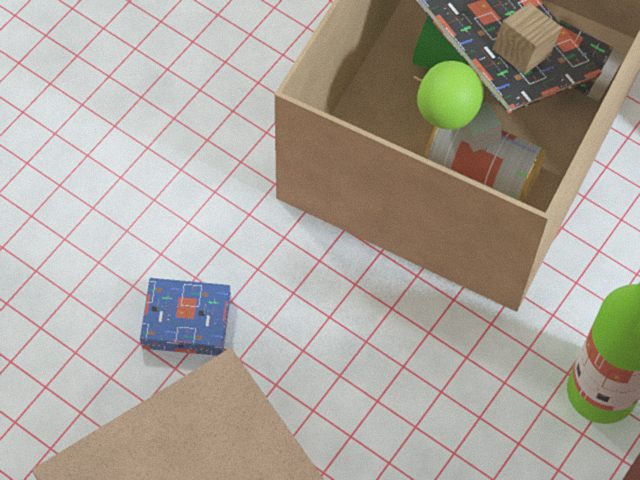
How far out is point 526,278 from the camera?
5.111ft

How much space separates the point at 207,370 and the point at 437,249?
280mm

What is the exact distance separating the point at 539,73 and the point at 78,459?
630 mm

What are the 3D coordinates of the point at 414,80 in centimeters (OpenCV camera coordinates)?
(11.2, -18.9, 176.3)

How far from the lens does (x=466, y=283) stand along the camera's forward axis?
5.364 feet

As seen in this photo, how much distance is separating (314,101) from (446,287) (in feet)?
0.825

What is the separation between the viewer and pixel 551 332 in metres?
1.623

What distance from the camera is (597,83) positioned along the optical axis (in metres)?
1.708

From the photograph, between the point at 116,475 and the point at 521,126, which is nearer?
the point at 116,475

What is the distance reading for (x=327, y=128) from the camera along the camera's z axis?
1500 mm

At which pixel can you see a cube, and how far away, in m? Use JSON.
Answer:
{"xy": [526, 38], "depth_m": 1.553}

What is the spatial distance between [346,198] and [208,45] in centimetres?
30.5

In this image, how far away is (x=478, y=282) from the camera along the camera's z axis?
1.619m

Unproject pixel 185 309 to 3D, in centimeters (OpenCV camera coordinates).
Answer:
(-14.4, 7.4, 159.7)

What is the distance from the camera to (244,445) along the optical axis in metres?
1.498

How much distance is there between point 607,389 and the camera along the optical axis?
149.5cm

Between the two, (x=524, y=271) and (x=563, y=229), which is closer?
(x=524, y=271)

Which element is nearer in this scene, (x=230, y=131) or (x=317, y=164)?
(x=317, y=164)
